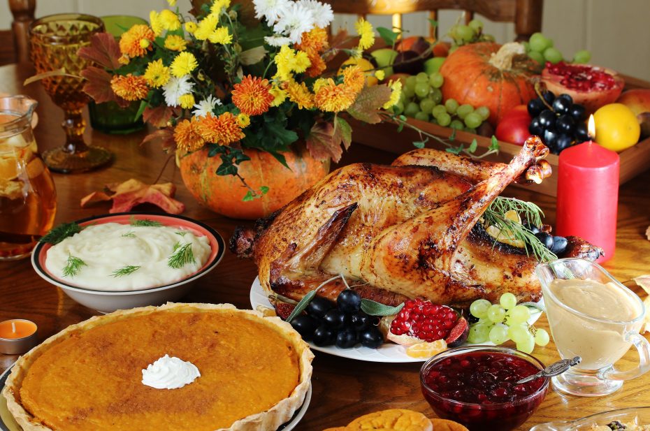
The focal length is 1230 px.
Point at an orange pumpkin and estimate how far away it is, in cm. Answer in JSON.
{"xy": [254, 176], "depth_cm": 130.8}
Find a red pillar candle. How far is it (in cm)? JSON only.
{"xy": [589, 195], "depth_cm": 123.8}
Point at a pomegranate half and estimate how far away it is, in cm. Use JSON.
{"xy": [583, 84], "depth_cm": 148.3}
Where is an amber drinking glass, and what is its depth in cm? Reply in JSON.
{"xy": [67, 89], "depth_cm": 147.9}
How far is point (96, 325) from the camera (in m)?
1.083
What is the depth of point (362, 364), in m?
1.109
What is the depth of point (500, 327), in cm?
109.6
